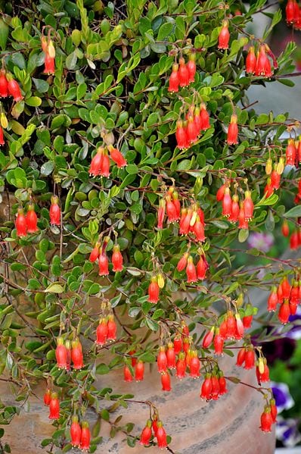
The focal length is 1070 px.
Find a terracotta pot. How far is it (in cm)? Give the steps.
Pixel: (198, 415)
Endpoints: (122, 411), (274, 433)
Size in pixels = √((274 - 122)² + (433 - 411)²) = 154 px
Real size ≈ 14.7 cm
Distance = focal length · real size / size in pixels = 1070 · 14.7 / 154 = 102.1 cm
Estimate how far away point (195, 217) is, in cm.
87.1
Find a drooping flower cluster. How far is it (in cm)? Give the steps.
Pixel: (236, 206)
Endpoints: (220, 186), (248, 227)
Size in pixels = √((248 - 220)² + (227 - 186)²) = 50 px
Real size ≈ 4.1 cm
Distance = focal length · real size / size in pixels = 1070 · 4.1 / 50 = 87.7 cm
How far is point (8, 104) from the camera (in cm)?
92.7
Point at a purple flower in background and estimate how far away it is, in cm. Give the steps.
Pixel: (282, 396)
Endpoints: (274, 381), (287, 409)
Size in pixels = √((287 - 274)² + (409 - 381)²) = 31 px
Real size ≈ 4.6 cm
Distance = focal length · real size / size in pixels = 1070 · 4.6 / 31 = 158.8 cm
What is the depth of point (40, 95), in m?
0.912
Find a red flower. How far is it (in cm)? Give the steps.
Pixel: (76, 432)
Endpoints: (75, 416), (76, 446)
Size in pixels = √((76 - 75)² + (446 - 416)²) = 30 px
Real size ≈ 2.6 cm
Distance = focal length · real size / size in pixels = 1070 · 2.6 / 30 = 92.7 cm
